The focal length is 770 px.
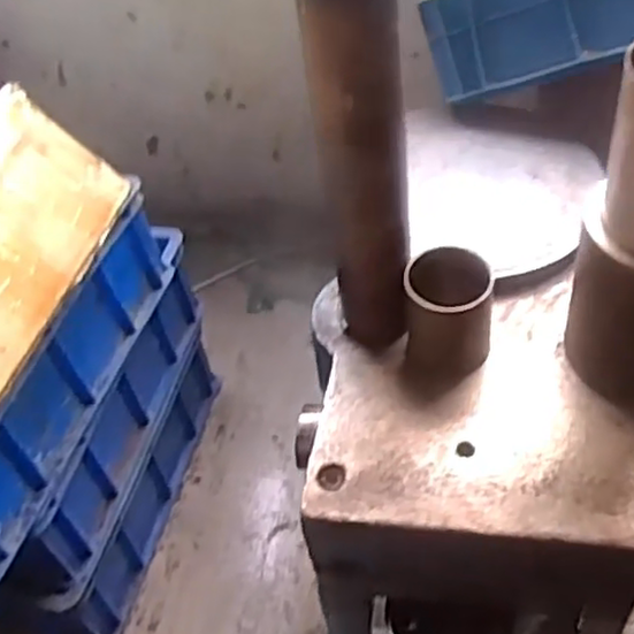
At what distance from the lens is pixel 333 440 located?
62.0 centimetres

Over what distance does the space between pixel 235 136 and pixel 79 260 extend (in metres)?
0.615

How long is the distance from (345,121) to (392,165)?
0.211ft

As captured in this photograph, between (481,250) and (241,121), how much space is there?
0.672 metres

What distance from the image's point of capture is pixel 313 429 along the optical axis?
0.643 meters

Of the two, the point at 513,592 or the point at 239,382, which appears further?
the point at 239,382

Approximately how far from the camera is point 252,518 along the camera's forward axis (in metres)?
1.072

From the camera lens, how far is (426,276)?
0.602 metres

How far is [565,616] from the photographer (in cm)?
83.6

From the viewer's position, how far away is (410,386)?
64.1cm

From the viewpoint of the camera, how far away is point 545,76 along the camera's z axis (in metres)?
0.761

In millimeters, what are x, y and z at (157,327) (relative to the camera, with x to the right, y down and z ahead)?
(-192, 9, 992)

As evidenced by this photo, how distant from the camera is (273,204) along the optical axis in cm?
131.8

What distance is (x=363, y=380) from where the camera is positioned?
64.9cm

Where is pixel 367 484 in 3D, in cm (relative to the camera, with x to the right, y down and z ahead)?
(3.9, 12.2, 59.2)

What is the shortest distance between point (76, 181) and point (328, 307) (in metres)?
0.260

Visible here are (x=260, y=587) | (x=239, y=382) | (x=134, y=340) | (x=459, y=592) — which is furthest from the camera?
(x=239, y=382)

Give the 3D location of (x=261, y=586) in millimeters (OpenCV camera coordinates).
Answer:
(-62, 324, 1021)

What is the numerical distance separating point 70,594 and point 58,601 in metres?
0.015

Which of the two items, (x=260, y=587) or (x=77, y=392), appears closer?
(x=77, y=392)

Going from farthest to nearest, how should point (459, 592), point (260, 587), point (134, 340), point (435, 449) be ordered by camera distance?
point (260, 587) → point (134, 340) → point (459, 592) → point (435, 449)

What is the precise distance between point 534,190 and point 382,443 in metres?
0.304

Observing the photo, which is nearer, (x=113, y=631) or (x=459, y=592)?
(x=459, y=592)
